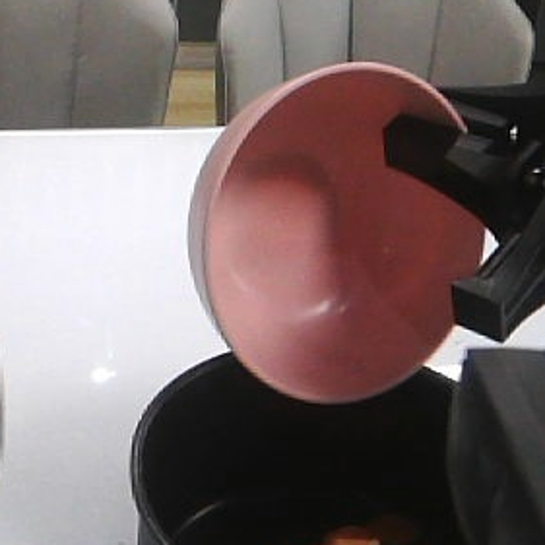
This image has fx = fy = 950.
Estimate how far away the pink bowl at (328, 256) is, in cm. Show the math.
True size ≈ 12.9 cm
Edges: (302, 76), (368, 393)
Size in pixels = sqrt((368 - 302)^2 + (393 - 76)^2) = 324 px
Distance = focal length * true size / size in pixels = 950 * 12.9 / 324 = 37.8 cm
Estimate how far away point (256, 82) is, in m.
1.312
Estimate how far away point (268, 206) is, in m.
0.403
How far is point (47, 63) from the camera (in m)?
1.328
